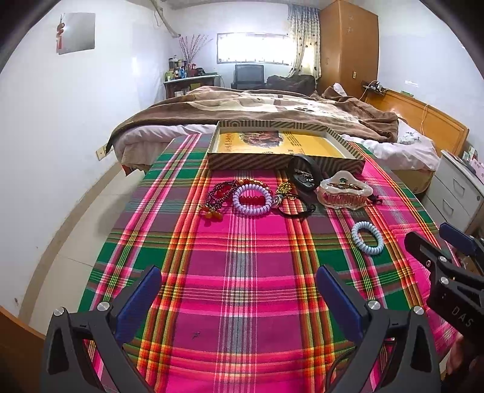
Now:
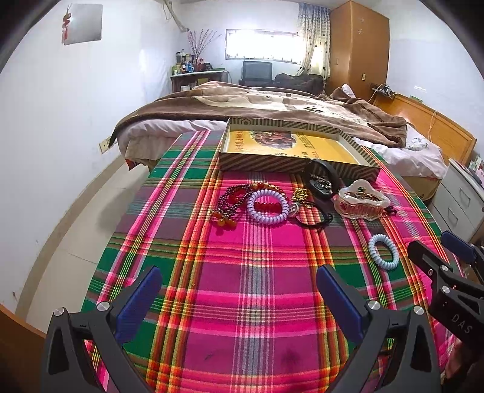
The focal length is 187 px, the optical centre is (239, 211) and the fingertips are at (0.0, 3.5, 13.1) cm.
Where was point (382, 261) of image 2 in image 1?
[365, 246]
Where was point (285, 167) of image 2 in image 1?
[270, 163]
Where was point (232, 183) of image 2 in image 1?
[220, 180]
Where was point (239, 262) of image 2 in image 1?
[224, 249]
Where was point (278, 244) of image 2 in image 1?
[262, 232]
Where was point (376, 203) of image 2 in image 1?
[357, 192]
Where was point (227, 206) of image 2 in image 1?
[214, 201]
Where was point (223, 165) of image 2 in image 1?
[213, 165]
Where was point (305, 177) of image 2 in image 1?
[289, 172]
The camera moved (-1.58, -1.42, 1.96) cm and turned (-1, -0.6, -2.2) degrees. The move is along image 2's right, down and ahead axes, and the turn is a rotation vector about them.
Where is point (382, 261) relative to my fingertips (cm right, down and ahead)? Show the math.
In image 1: (365, 246)
Lens distortion: too large to triangulate
Depth by eye ≈ 17.3 cm
Right of the camera ≈ 17.5 cm
Down from the camera ≈ 6.1 cm
Offset = (right, down, depth) - fingertips = (17.5, 6.1, 17.3) - (0.0, 3.5, 13.1) = (17.5, 2.6, 4.2) cm
Between the fingers? no
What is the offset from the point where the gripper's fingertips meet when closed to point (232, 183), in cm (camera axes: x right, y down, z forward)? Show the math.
In image 1: (220, 180)
Lens distortion: small
Corrected for the turn = (220, 180) rotated by (1, 0.6, 2.2) degrees = (223, 176)
Shift in x = 223 - 232 = -9 px, too small to triangulate
Depth by eye ≈ 29.4 cm
Right of the camera = (x - centre x) × depth / focal length = (232 - 239) × 29.4 / 187 = -1.1 cm
Down from the camera = (y - centre y) × depth / focal length = (183 - 211) × 29.4 / 187 = -4.4 cm
Offset = (right, down, depth) - fingertips = (-1.1, -4.4, 29.4) - (0.0, 3.5, 13.1) = (-1.1, -7.9, 16.3) cm
Between the fingers? no
